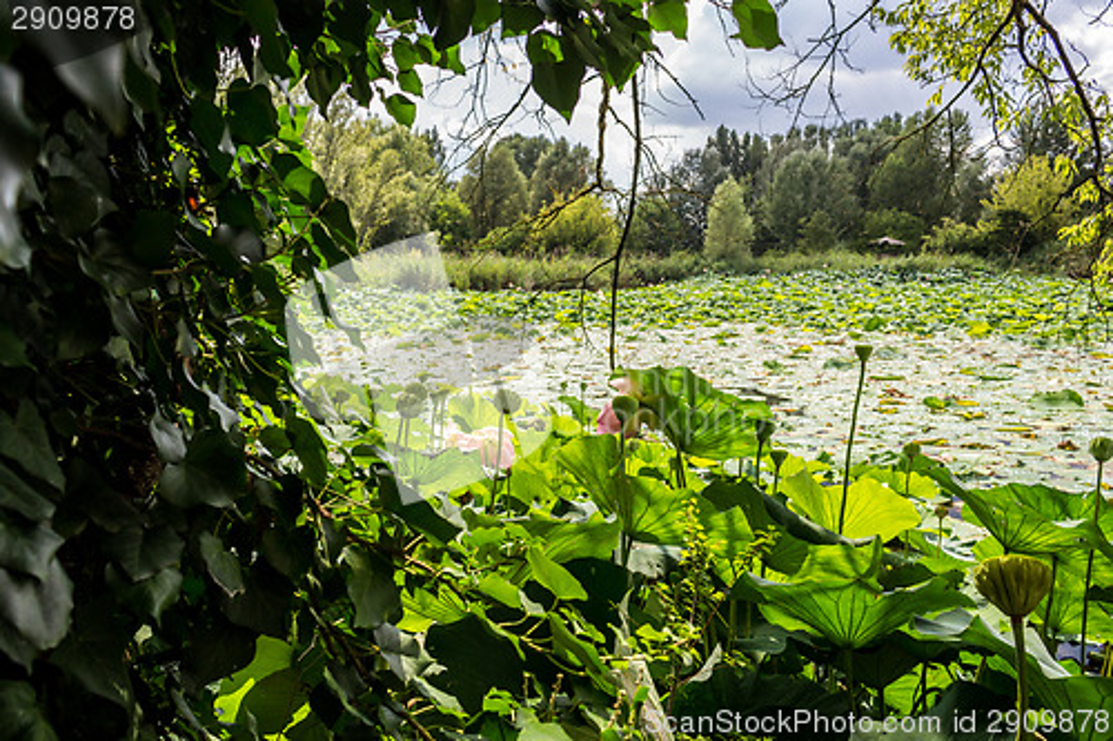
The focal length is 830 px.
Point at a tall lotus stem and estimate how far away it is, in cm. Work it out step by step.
Position in the image: (853, 423)
Opposite edges: (840, 532), (864, 346)
Span in pixels = √((864 - 840)² + (532 - 346)²) = 188 px
True span ≈ 38.5 cm
Depth = focal length · true span / span in pixels = 830 · 38.5 / 188 = 170.0 cm
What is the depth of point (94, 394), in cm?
96.5
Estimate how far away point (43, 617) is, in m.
0.714
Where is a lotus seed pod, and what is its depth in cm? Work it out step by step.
Position in the image: (1013, 584)
Opposite edges: (973, 575), (1049, 588)
Span in pixels = √((1049 - 973)² + (588 - 575)²) = 77 px
True span ≈ 9.4 cm
Depth = focal length · true span / span in pixels = 830 · 9.4 / 77 = 101.3 cm
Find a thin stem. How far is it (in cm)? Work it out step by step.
Position in the image: (1089, 564)
Opposite edges: (1082, 673), (1100, 461)
Span in pixels = √((1100 - 1082)² + (673 - 461)²) = 213 px
True span ≈ 38.3 cm
Depth = focal length · true span / span in pixels = 830 · 38.3 / 213 = 149.2 cm
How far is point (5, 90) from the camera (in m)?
0.668
